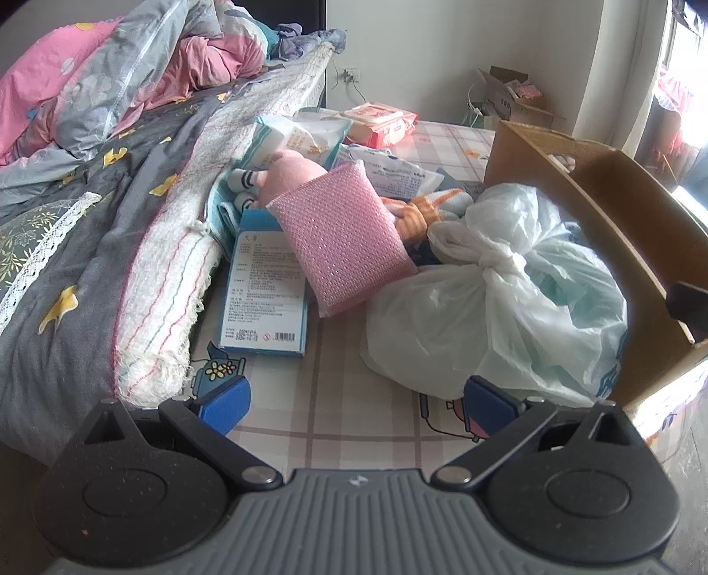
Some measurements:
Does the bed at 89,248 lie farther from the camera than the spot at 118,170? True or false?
False
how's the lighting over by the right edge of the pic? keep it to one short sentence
it's very bright there, with the window area washed out.
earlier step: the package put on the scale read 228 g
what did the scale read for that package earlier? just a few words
228 g
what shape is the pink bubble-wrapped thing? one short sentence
it's roughly rectangular, like a flat box or pouch.
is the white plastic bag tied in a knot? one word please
yes
